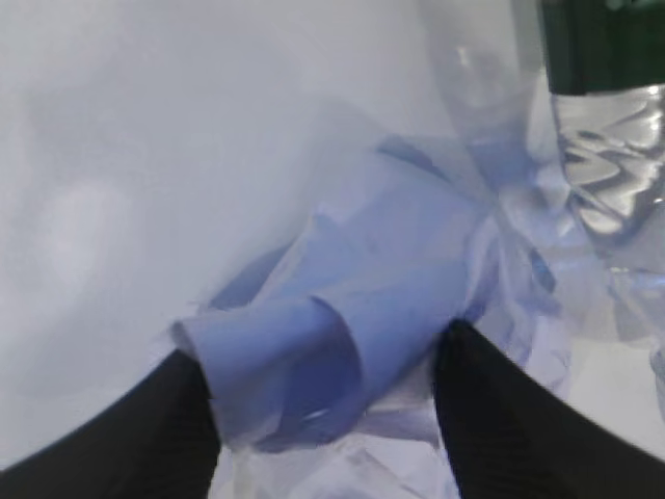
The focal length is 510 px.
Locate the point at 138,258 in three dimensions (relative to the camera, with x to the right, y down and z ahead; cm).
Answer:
(-6.0, 0.9, 15.6)

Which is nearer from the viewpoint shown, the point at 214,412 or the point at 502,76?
the point at 214,412

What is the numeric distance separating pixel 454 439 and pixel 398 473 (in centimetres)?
7.9

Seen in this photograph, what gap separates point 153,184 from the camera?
5.89 inches

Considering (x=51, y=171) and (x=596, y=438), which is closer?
(x=596, y=438)

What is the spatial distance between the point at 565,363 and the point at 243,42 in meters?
0.138

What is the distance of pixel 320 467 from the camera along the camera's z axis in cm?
17.6

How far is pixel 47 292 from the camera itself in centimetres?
16.0

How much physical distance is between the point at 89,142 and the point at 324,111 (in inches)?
2.66

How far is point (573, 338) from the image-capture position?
0.534ft

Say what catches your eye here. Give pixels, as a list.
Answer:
- bottle (602, 125)
- paper (344, 334)

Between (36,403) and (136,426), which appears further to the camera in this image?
(36,403)

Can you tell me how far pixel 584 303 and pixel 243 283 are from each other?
10.6 cm

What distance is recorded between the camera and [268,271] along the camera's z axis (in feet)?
0.515

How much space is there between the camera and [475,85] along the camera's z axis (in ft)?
0.462

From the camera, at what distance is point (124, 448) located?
0.231 feet

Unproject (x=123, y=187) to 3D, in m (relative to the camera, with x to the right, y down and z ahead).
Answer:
(-0.062, -0.012, 0.150)

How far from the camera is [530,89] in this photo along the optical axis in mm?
140
